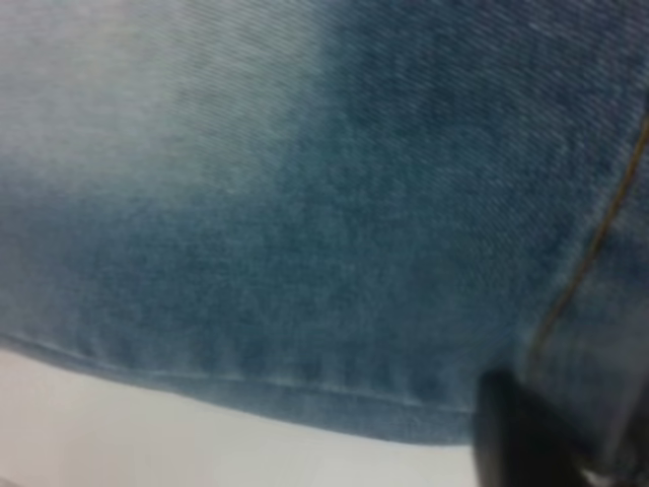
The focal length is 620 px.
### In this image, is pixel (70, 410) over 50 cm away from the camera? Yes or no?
no

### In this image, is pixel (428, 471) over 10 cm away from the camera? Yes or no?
yes

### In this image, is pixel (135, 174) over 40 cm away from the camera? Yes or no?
no

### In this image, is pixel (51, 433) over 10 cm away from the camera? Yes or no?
yes

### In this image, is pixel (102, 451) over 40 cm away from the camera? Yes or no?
no

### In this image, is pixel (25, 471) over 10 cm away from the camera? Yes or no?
yes

